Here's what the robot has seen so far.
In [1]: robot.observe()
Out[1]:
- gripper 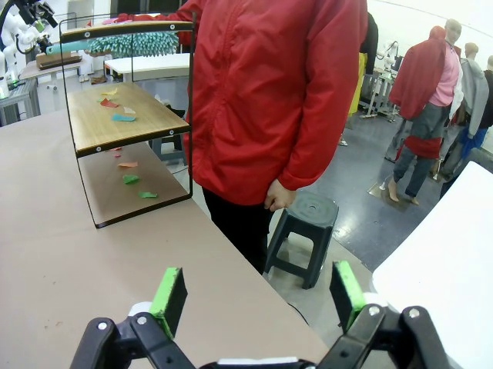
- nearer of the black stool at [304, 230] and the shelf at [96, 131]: The shelf
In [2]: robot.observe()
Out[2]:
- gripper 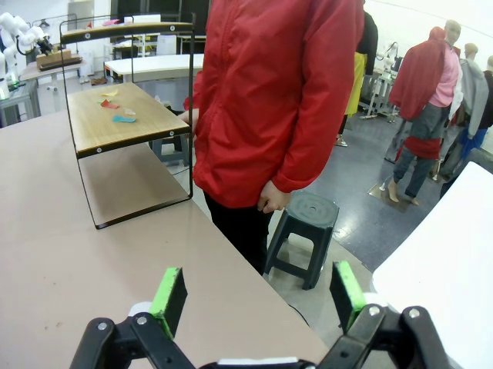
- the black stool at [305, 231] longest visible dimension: 429 mm
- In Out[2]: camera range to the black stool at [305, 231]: 1264 mm
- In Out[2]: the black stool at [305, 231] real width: 278 mm
